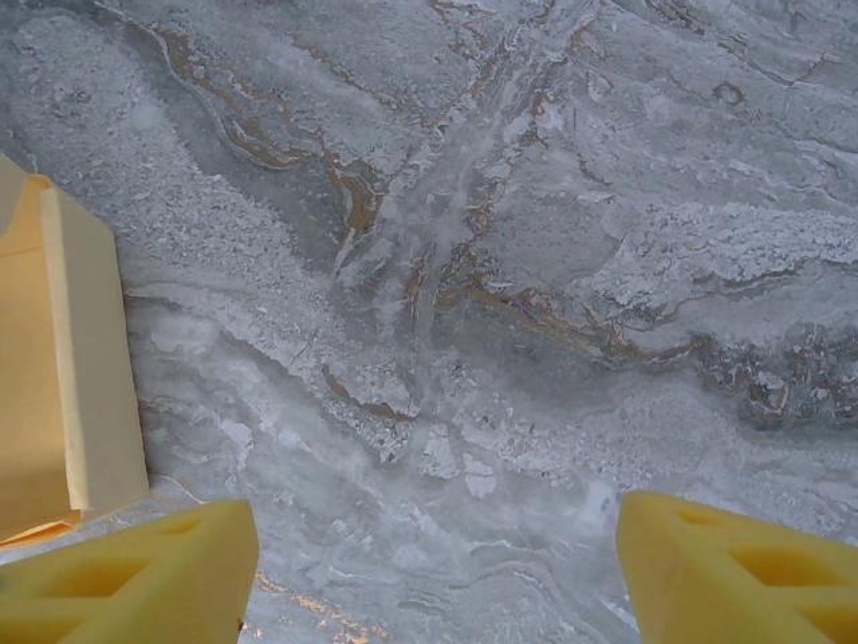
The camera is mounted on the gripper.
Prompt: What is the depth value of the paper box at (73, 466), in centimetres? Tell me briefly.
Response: Somewhere near 14.6 cm.

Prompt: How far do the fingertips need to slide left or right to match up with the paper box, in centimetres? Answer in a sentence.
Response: That's 10.2 cm to the left.

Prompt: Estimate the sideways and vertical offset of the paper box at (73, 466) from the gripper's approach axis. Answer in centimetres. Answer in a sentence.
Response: It's 10.2 cm to the left and 2.7 cm down.

